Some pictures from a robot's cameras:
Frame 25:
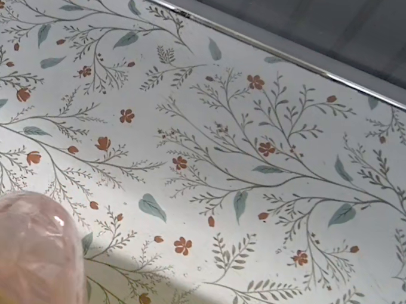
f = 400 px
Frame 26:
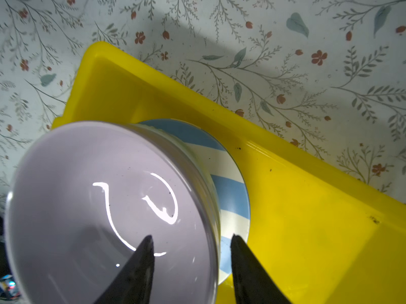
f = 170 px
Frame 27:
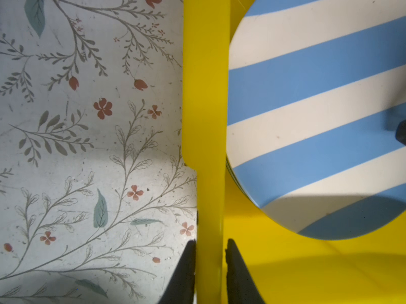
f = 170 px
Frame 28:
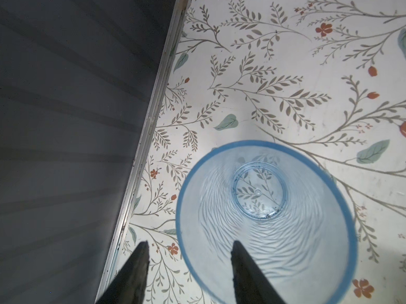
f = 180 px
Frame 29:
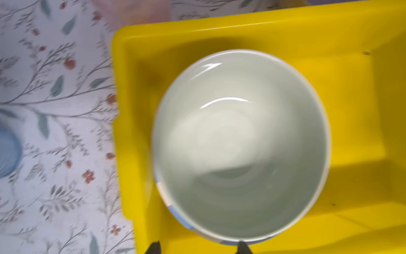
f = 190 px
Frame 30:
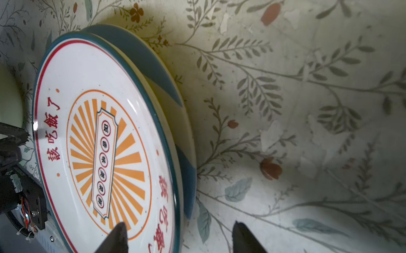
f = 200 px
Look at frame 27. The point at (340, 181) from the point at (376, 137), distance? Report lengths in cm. 4.7 cm
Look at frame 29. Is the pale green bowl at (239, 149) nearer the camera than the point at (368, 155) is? yep
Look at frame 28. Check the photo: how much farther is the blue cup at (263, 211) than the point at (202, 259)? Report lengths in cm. 11.1 cm
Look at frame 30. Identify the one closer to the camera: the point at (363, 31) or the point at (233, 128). the point at (363, 31)
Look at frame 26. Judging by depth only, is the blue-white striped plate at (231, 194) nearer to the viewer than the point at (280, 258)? yep
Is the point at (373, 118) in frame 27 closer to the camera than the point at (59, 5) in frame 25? yep
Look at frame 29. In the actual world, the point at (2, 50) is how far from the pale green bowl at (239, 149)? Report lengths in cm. 34.7 cm
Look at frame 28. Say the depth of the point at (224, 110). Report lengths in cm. 24.2 cm
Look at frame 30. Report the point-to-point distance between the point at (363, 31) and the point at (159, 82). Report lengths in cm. 10.3 cm
